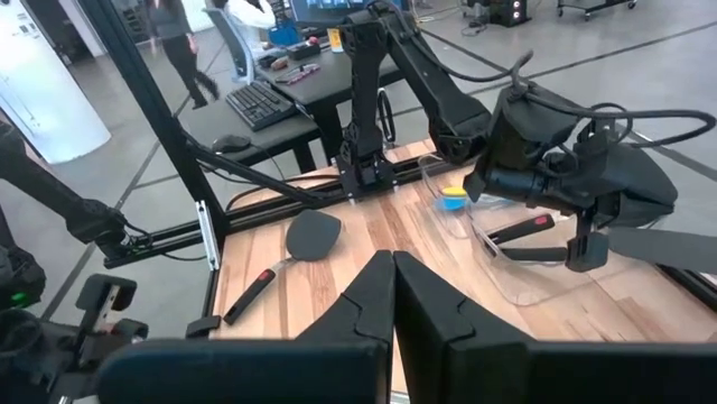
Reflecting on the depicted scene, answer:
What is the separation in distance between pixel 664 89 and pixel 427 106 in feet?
10.446

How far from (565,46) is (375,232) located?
4.069m

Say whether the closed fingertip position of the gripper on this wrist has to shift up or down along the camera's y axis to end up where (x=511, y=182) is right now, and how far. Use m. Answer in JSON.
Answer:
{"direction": "up", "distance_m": 0.042}

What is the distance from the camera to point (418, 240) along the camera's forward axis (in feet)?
2.332

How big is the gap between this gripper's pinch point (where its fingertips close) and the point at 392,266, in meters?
0.019

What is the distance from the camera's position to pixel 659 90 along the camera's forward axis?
2.687 m

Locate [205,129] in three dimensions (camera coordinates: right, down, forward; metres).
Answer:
(-0.531, -0.254, 1.255)

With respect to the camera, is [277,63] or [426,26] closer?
[277,63]

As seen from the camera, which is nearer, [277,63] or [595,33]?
[277,63]

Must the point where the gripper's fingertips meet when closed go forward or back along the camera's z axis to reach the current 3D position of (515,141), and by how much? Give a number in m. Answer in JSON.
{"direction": "forward", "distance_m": 0.262}

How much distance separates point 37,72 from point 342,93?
3909 mm

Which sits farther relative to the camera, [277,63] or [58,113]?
[58,113]

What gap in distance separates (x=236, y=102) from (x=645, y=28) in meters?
4.365

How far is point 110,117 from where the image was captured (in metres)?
5.139

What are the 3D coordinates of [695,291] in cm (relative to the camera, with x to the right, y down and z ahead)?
(46.7, 12.2, 50.2)

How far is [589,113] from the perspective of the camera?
359 millimetres

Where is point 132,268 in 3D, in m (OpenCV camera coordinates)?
(-1.438, 0.416, 2.296)

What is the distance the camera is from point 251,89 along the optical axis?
146.2cm

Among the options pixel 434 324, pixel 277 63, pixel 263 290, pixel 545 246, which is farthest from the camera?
pixel 277 63

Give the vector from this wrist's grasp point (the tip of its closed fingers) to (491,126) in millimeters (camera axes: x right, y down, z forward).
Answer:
(138, -105, 299)

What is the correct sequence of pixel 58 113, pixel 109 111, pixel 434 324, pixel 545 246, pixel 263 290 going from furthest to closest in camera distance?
pixel 109 111 > pixel 58 113 > pixel 263 290 > pixel 545 246 > pixel 434 324

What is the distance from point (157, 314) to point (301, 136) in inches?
56.87

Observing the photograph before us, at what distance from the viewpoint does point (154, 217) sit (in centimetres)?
274.9

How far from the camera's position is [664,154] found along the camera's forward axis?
6.947ft

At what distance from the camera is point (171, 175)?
3.258 meters

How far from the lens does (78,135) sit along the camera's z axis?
3.807 meters

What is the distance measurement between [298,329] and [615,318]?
470 mm
